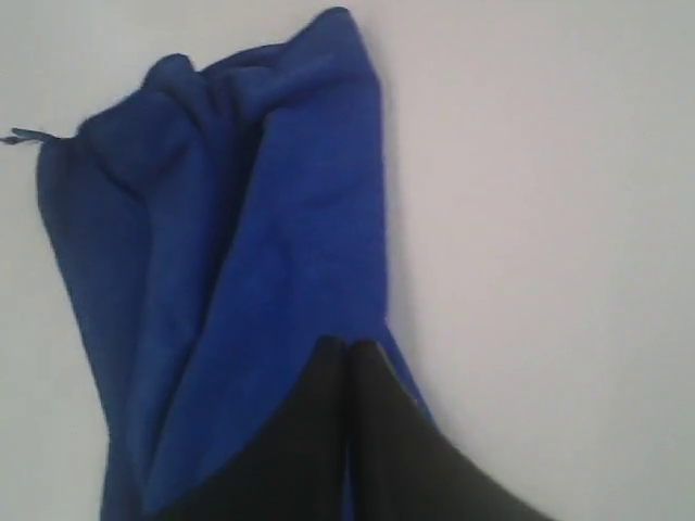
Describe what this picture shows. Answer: A crumpled blue cloth lies on a plain whitish surface, with the dark gripper reaching in from the bottom of the view.
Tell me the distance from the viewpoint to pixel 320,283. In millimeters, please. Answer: 269
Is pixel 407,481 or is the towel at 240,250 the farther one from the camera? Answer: towel at 240,250
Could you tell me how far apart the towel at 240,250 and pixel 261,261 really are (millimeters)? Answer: 13
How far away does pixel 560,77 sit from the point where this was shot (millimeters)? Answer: 299
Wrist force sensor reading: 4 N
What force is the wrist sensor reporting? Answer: 4 N
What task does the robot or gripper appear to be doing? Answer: It seems to be handling a piece of cloth, perhaps to fold or straighten it.
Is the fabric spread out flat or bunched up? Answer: It is partly bunched up, with folds running along it.
